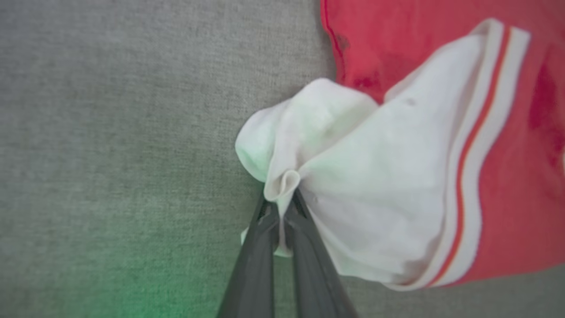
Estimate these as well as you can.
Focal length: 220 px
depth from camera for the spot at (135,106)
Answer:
8.2 cm.
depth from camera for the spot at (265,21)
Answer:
9.9 cm.
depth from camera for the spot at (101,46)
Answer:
8.4 cm.
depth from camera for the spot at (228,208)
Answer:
8.4 cm.
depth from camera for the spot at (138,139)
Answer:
8.1 cm.
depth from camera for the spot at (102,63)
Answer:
8.3 cm.
